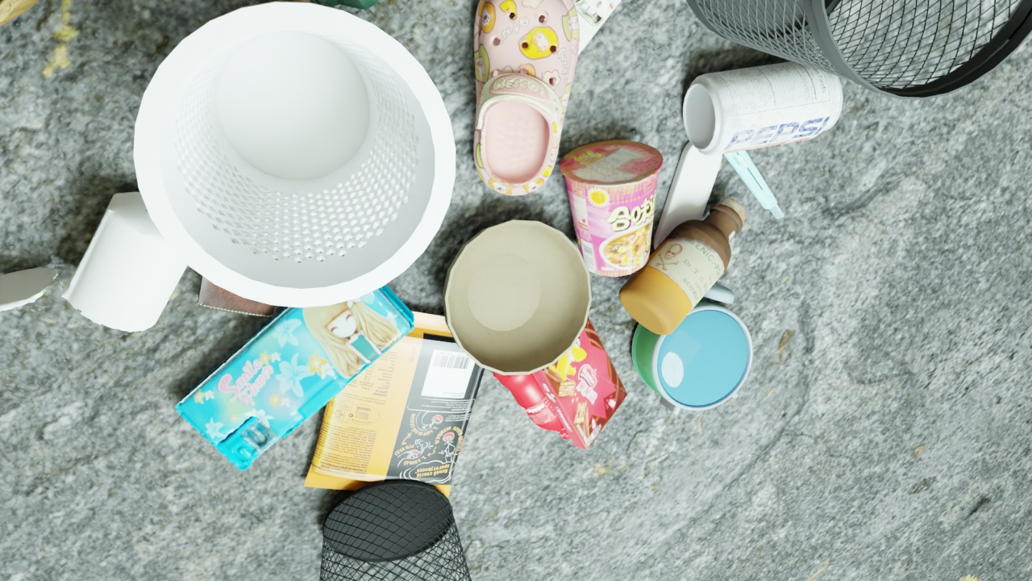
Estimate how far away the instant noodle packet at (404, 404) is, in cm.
77.7
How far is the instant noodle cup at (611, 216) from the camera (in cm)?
72.5
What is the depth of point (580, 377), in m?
0.80
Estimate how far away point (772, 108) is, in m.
0.69
